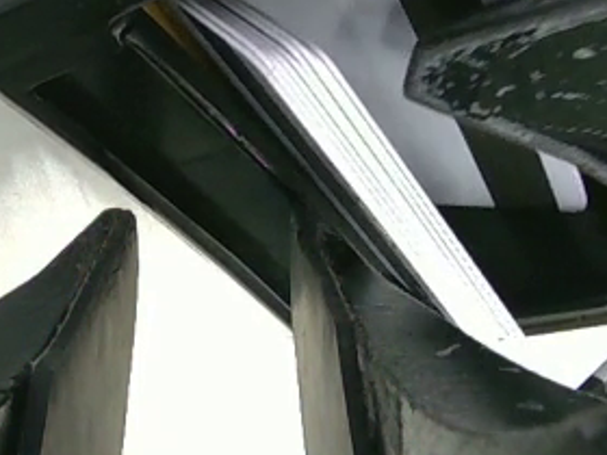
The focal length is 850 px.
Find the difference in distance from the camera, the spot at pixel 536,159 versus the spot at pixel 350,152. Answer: 5.4 cm
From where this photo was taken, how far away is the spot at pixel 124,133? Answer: 12.6 cm
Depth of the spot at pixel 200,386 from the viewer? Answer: 21.4 cm
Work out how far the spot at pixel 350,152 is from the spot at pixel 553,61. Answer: 3.3 cm
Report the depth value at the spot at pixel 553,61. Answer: 12.1 cm
